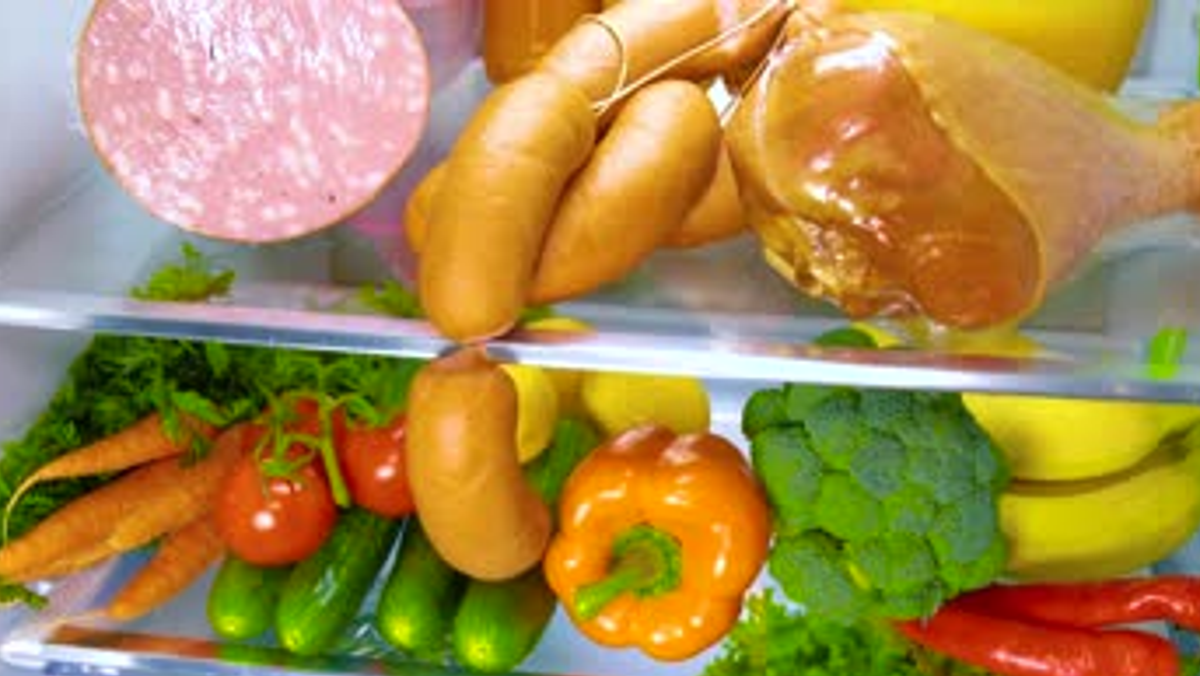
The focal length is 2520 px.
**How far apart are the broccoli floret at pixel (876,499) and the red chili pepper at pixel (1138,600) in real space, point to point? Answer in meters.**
0.15 m

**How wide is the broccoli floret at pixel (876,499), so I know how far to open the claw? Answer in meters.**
0.14 m

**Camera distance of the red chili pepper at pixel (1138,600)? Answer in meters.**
1.22 m

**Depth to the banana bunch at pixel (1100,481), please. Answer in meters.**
1.23 m

